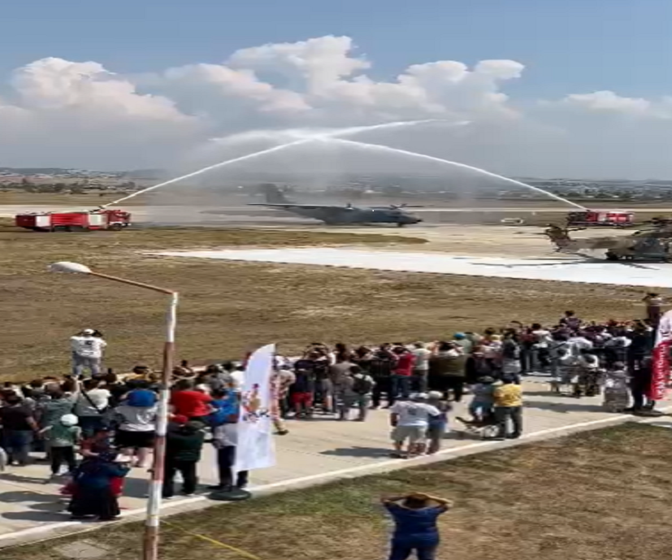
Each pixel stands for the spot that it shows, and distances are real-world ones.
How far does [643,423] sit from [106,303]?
22952 mm

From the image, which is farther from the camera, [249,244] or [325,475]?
[249,244]

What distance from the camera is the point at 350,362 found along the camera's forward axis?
20851 millimetres

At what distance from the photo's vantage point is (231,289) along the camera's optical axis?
43.1m

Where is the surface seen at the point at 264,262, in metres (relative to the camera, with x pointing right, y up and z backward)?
(-3.78, 0.90, -54.61)

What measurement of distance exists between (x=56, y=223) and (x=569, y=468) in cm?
6310

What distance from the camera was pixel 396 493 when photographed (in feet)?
50.4

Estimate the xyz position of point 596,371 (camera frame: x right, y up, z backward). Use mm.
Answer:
(5879, -2055, -23429)

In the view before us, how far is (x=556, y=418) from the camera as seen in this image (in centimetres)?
2085

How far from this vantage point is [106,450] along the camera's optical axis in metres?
13.6

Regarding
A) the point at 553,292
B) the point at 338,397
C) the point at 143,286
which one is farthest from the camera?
the point at 553,292

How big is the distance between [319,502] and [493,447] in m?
4.53

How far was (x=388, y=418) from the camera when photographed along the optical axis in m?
20.6

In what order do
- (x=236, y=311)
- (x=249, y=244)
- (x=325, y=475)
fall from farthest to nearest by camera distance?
(x=249, y=244), (x=236, y=311), (x=325, y=475)

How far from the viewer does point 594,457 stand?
58.4 ft

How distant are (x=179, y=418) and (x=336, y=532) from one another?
288 cm

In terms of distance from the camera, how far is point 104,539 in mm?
12968

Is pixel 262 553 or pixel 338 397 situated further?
pixel 338 397

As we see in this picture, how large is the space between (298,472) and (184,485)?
82.5 inches

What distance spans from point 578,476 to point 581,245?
155 ft

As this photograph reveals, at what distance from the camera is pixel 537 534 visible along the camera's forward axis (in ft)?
44.9

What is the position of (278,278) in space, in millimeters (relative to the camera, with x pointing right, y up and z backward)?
(-2643, 78, -47381)

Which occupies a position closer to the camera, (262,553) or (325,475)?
(262,553)
